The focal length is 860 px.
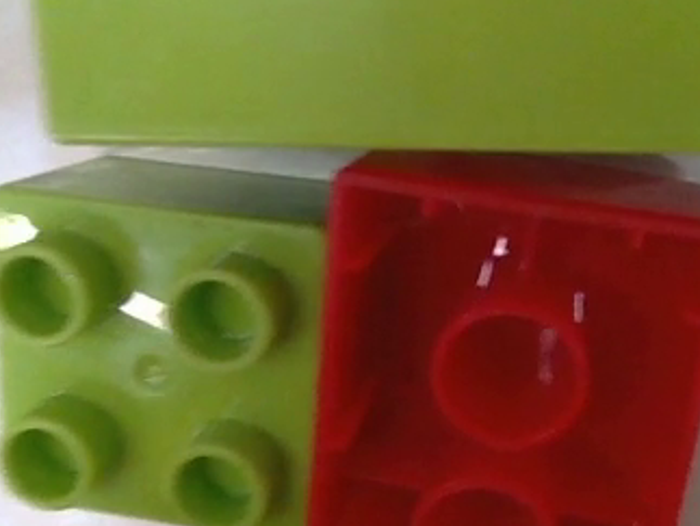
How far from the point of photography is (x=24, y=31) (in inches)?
3.75

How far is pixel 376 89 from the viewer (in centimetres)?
5.6

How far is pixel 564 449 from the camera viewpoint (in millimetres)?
75

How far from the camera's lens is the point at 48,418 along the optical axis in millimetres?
80

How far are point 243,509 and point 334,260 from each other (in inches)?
1.04

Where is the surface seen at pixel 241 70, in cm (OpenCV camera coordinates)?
(-0.7, -1.3, 5.8)

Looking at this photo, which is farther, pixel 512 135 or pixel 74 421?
pixel 74 421

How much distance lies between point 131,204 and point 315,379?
0.022 m

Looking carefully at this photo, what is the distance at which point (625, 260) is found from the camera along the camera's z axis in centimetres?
6.9

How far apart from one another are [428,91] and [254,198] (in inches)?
1.21

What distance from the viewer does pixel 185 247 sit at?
0.076 metres

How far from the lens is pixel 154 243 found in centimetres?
7.7

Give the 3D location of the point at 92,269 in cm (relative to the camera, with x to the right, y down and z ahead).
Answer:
(-2.2, 0.1, 7.6)

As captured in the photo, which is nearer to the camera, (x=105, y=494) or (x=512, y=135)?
(x=512, y=135)

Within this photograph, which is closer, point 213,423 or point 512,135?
point 512,135

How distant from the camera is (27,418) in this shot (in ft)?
0.263

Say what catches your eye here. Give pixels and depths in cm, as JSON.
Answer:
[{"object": "red brick", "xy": [508, 390], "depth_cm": 7.4}]
